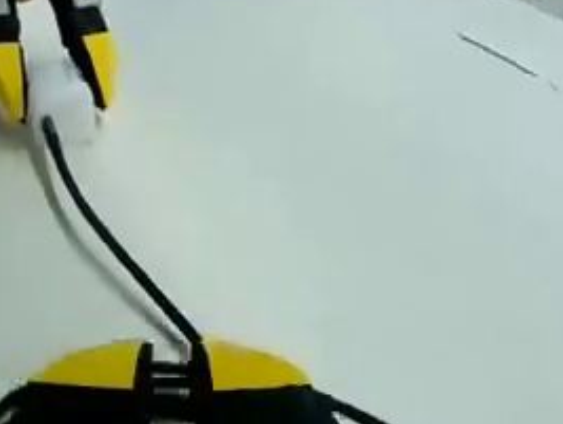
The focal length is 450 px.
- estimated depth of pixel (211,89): 31.1 centimetres
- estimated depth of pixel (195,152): 24.6 centimetres
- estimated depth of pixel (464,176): 27.0 centimetres
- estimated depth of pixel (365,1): 61.3 centimetres
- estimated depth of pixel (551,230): 23.8 centimetres
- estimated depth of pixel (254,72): 34.5 centimetres
